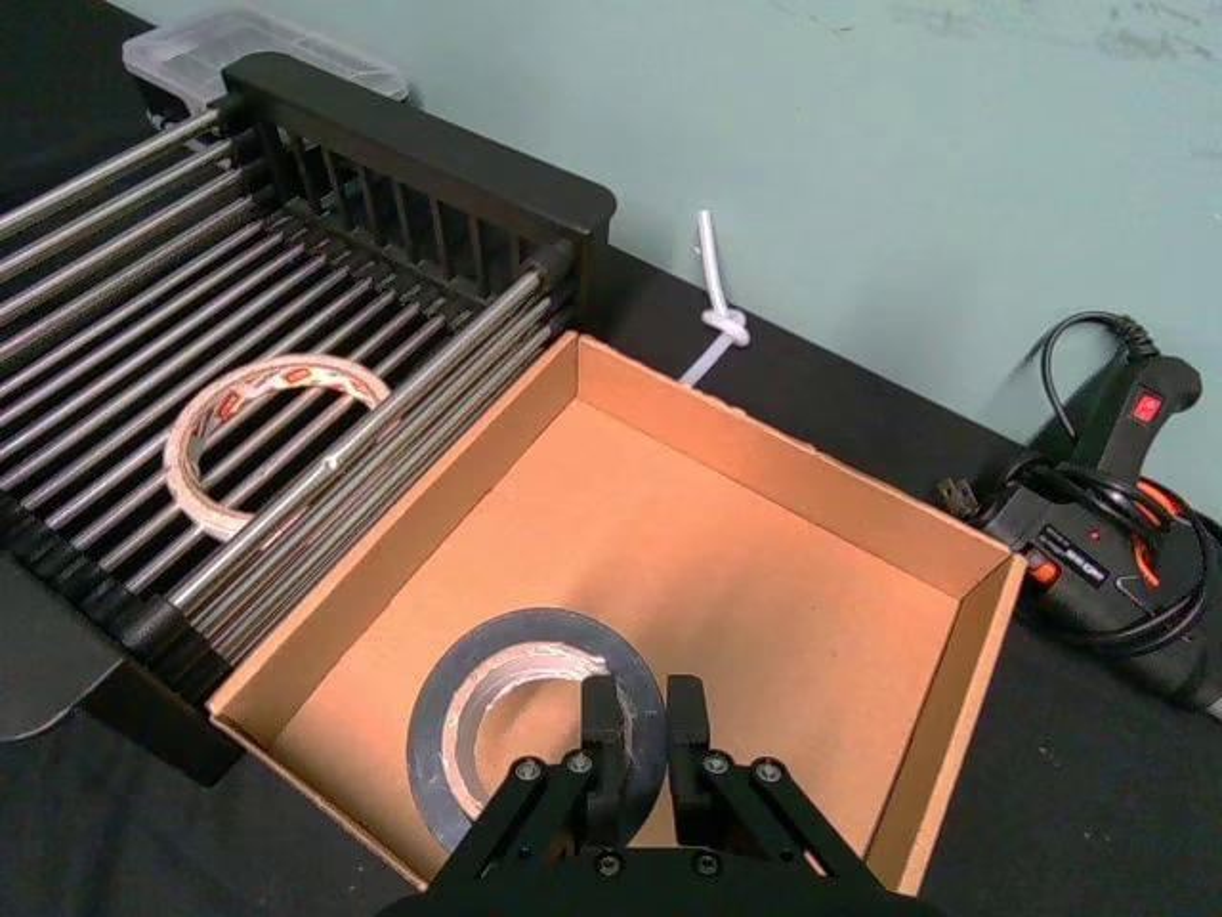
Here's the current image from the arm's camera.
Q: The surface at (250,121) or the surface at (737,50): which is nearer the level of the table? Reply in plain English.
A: Of the surface at (250,121) and the surface at (737,50), the surface at (250,121) is lower.
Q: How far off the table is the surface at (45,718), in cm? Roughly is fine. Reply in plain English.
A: Measured up from the table, the surface at (45,718) is at 9cm.
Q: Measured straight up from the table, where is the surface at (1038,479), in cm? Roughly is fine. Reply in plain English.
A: Relative to the table, the height of the surface at (1038,479) is 4cm.
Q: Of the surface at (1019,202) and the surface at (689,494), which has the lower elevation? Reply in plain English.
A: Of the surface at (1019,202) and the surface at (689,494), the surface at (689,494) is lower.
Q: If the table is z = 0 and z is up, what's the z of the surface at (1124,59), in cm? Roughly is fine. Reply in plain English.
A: Measured up from the table, the surface at (1124,59) is at 16cm.
